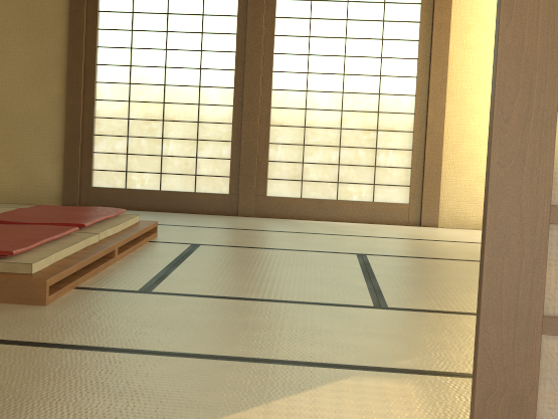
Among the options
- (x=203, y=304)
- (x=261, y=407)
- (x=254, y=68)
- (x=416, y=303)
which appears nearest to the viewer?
(x=261, y=407)

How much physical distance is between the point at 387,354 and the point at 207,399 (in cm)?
82

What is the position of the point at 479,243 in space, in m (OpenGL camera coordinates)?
(1.40, -0.24, -6.35)

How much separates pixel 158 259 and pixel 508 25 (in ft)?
11.5

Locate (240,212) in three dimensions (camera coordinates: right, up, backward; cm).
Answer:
(-32, -2, -749)

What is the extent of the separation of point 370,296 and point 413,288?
1.20 ft

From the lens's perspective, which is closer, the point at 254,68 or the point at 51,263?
the point at 51,263

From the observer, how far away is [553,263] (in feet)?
4.83

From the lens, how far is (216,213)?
7540mm

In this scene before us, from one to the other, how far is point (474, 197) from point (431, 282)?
3133 millimetres

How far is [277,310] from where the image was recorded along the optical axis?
139 inches

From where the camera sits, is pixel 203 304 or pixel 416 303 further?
pixel 416 303

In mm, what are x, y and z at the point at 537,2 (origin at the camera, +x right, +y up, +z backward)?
(407, 328, -1430)

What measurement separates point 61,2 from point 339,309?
16.0 ft

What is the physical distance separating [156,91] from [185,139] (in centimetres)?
47

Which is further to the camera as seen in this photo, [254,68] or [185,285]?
[254,68]

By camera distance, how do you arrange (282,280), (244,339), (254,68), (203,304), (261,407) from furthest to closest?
1. (254,68)
2. (282,280)
3. (203,304)
4. (244,339)
5. (261,407)

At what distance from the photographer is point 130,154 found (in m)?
7.54

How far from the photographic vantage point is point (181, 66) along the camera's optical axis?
7.48 metres

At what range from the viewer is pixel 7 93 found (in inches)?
297

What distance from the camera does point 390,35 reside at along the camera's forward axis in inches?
291

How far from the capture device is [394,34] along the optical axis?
738 centimetres

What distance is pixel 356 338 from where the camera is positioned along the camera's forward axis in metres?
3.14
